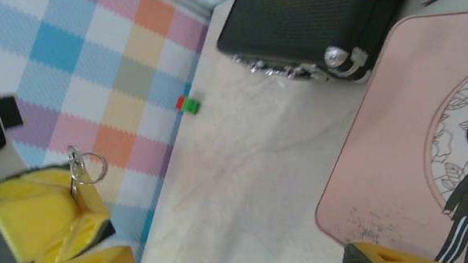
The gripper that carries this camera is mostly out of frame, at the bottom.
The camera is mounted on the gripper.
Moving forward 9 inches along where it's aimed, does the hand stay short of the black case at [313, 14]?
yes
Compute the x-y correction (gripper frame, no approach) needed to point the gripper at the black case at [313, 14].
right 3.4 inches, up 1.8 inches
